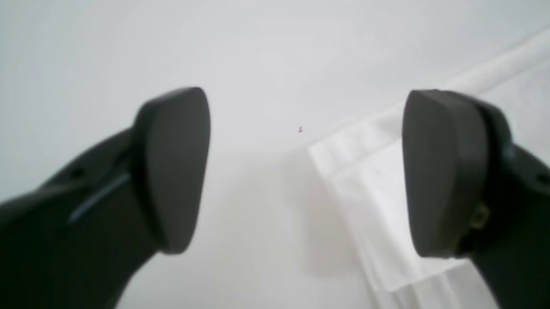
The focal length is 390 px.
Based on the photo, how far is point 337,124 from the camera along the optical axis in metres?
0.190

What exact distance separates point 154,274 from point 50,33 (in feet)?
0.584

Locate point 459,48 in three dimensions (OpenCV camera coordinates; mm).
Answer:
(80, -46, 160)

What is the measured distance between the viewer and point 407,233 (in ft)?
0.592

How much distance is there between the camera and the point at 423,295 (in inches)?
7.11

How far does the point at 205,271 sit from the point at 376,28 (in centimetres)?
16.8

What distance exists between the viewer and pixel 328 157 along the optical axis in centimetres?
19.5

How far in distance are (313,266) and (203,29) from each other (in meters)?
0.144

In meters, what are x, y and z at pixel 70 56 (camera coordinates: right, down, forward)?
(-0.135, -0.066, 0.270)

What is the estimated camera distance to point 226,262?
0.230 m

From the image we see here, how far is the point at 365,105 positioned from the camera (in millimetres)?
183

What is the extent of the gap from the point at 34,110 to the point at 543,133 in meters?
0.315

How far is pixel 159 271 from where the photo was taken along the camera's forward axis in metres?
0.253

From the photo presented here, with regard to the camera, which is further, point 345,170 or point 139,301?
point 139,301

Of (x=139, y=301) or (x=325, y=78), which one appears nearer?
(x=325, y=78)

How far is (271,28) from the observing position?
202mm

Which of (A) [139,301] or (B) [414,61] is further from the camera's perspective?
(A) [139,301]

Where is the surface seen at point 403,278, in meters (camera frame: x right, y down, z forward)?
(0.062, 0.060, 0.184)

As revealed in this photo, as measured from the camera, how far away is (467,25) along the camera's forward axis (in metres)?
0.158

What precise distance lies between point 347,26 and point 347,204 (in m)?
0.087

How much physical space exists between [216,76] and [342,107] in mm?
76
